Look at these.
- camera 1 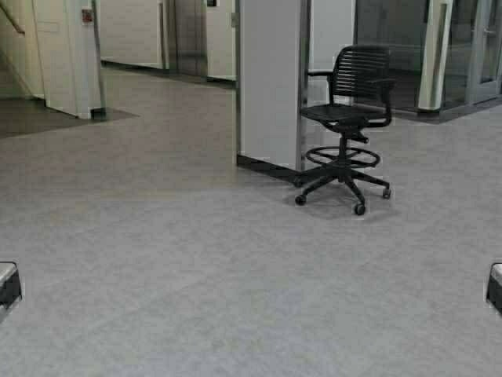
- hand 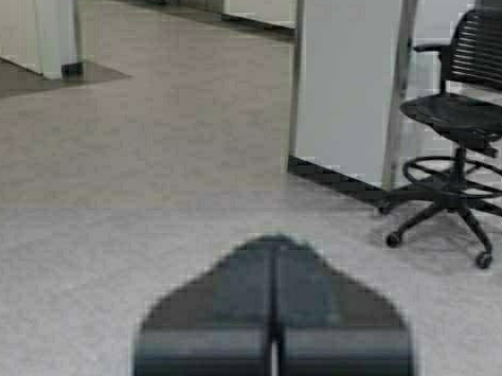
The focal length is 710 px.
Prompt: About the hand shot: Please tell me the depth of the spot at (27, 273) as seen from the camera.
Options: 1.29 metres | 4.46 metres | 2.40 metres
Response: 2.40 metres

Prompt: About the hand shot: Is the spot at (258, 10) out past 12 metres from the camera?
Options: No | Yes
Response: No

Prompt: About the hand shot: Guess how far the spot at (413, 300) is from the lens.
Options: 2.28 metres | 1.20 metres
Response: 2.28 metres

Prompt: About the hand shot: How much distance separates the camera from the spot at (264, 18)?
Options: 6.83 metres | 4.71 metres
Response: 6.83 metres

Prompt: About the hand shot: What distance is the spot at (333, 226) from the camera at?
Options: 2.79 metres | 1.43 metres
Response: 2.79 metres

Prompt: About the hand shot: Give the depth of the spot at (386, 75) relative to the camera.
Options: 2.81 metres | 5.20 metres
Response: 2.81 metres

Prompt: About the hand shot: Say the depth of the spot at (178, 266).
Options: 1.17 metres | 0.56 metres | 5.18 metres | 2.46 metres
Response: 2.46 metres

